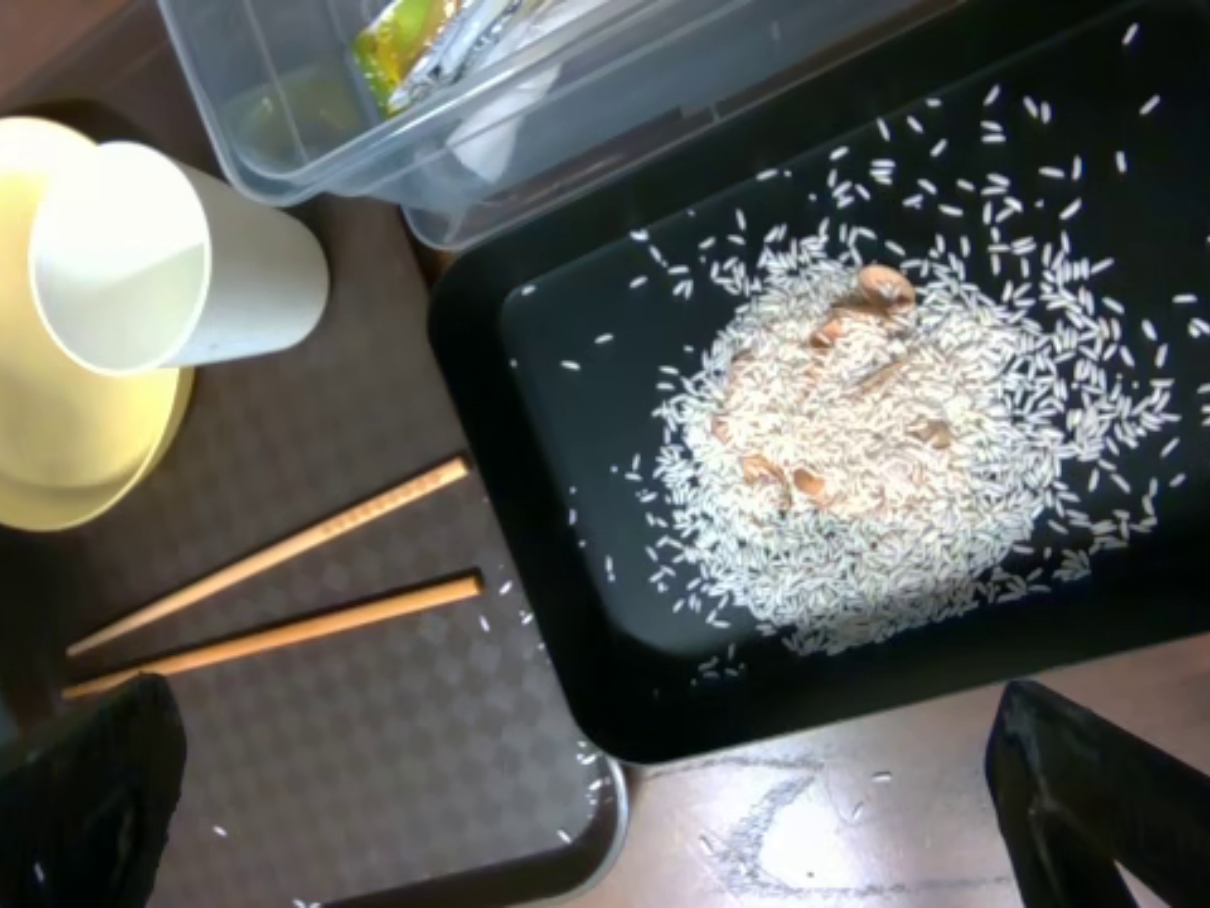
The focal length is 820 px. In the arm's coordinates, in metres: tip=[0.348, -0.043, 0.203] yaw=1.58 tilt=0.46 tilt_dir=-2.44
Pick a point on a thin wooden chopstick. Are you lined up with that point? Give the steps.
Thin wooden chopstick: at (444, 475)
Going straight down, the gripper lands at: (754, 503)
Offset right in the picture ~ -0.122 m
Offset up in the picture ~ 0.005 m
Picture right, in the arm's axes = (cos(yaw), sin(yaw)) = (cos(1.58), sin(1.58)) = (-0.009, 1.000)
Picture up, in the arm's axes = (-sin(yaw), cos(yaw)) = (-1.000, -0.009)
Move = offset right * picture right + offset up * picture up = -0.122 * (-0.009, 1.000) + 0.005 * (-1.000, -0.009) = (-0.004, -0.122) m
New position = tip + move = (0.348, -0.043) + (-0.004, -0.122) = (0.344, -0.165) m
Length of the move = sqrt((-0.004)**2 + (-0.122)**2) = 0.122 m
Lined up (within 0.02 m)? 0.122 >= 0.02, so no
